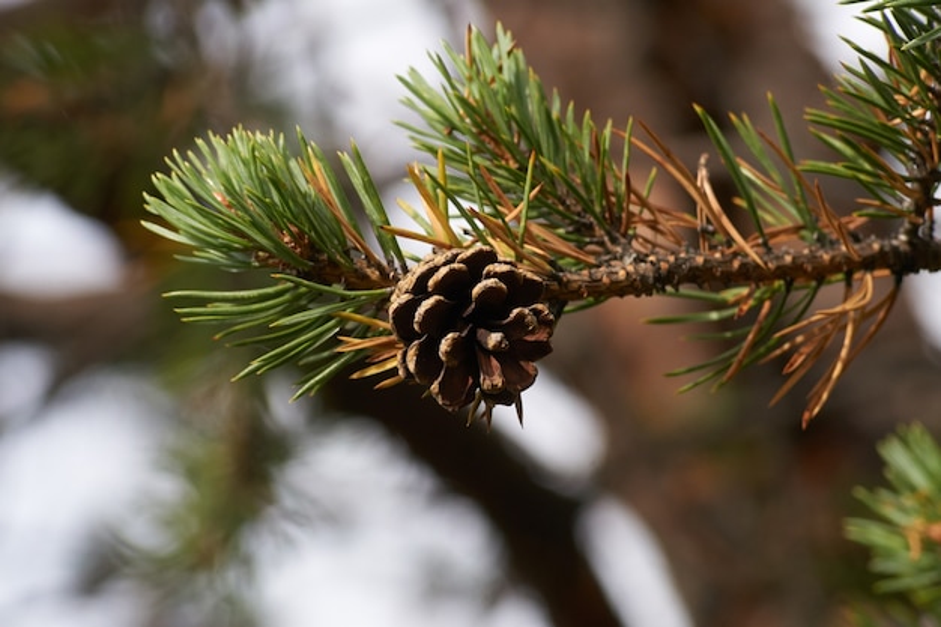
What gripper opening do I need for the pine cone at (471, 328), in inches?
1.7

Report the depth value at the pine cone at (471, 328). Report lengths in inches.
14.9

